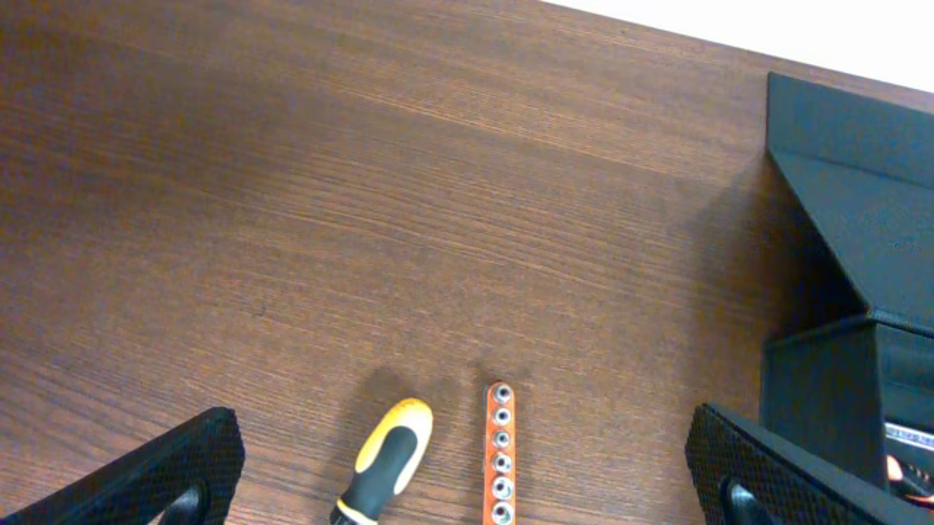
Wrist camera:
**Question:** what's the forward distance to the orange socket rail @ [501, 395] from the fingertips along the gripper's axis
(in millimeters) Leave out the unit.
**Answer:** 141

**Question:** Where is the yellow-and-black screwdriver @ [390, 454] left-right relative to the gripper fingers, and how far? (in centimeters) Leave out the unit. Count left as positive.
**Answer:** 4.1

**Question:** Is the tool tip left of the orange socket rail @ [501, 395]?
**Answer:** yep

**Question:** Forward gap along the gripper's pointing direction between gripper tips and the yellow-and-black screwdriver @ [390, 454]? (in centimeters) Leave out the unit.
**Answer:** 10.7

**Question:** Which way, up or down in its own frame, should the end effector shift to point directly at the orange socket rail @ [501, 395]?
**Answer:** down

